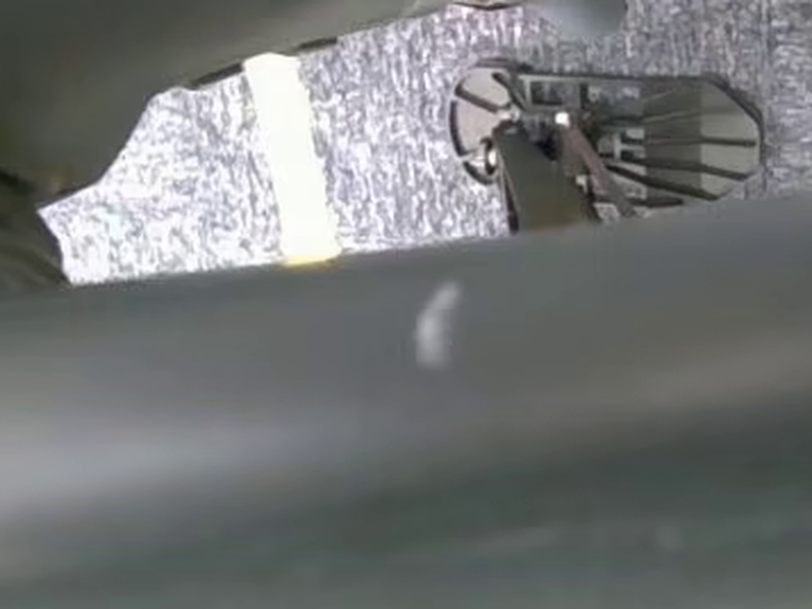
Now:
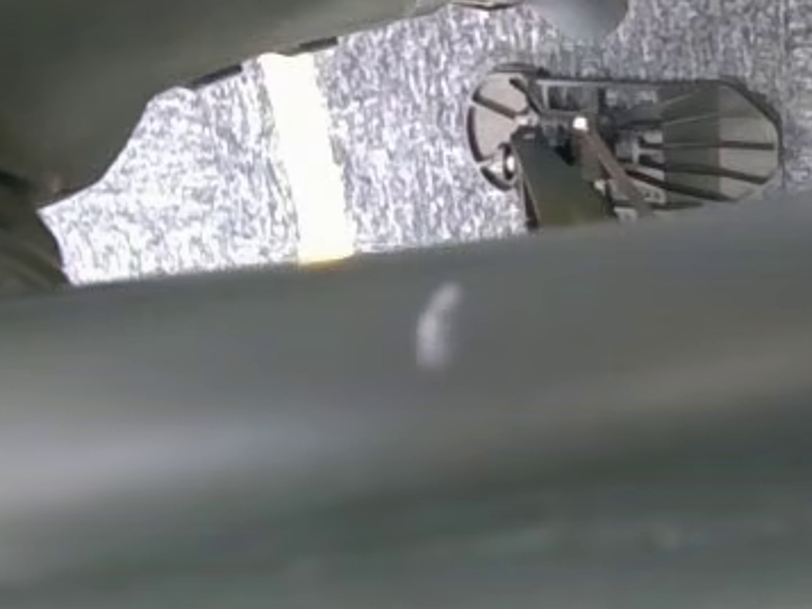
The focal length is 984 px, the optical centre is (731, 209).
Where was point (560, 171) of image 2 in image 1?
[541, 166]
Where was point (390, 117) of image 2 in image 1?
[372, 110]
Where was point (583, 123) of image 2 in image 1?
[564, 118]
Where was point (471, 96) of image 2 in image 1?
[454, 90]
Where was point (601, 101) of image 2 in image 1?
[583, 96]
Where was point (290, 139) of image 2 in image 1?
[271, 132]
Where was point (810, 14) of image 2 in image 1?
[793, 12]
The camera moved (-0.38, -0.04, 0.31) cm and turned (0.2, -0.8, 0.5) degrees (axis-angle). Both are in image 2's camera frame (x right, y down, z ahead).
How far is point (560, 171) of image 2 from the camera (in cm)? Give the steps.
Match in image 1: (541, 166)
Lens distortion: small
With the camera's turn undone = (541, 166) rotated by (-0.2, 0.8, -0.5) degrees = (555, 171)
Disparity in x = 555 - 560 = -5 px, too small to triangulate
Estimated depth ~ 76.4 cm
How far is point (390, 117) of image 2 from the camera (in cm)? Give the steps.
Match in image 1: (372, 110)
Lens distortion: small
With the camera's turn undone = (372, 110) rotated by (-0.2, 0.8, -0.5) degrees = (387, 117)
Disparity in x = 387 - 390 = -3 px, too small to triangulate
Estimated depth ~ 85.7 cm
